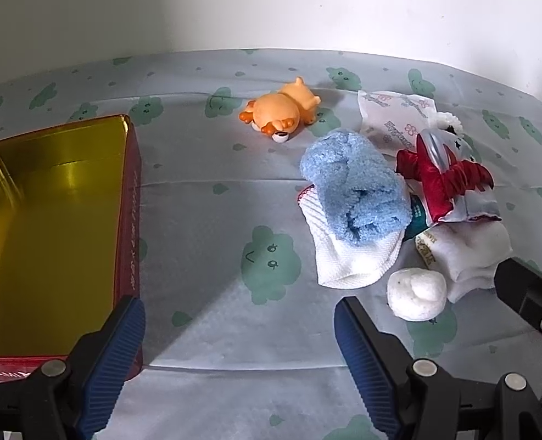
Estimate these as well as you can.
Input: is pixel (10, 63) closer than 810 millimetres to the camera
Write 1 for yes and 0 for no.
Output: 1
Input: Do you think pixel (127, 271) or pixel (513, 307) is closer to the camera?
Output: Pixel (513, 307).
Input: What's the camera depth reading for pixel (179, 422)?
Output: About 171 millimetres.
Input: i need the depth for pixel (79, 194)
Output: About 291 millimetres.
